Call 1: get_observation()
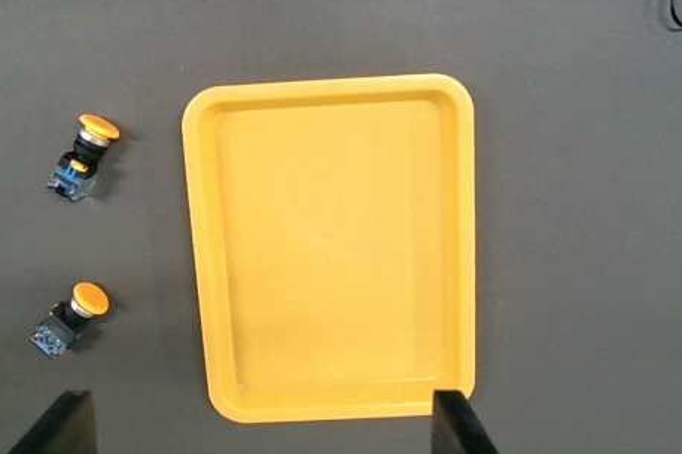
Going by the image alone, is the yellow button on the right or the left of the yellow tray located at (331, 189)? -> Left
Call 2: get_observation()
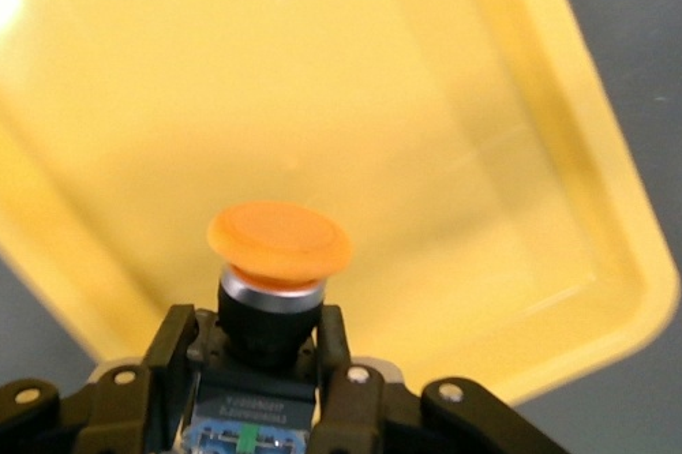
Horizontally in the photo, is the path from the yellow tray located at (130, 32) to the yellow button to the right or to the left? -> Right
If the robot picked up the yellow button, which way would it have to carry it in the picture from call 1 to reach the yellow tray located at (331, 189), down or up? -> Up
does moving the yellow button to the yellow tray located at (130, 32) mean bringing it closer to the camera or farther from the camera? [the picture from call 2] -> Farther
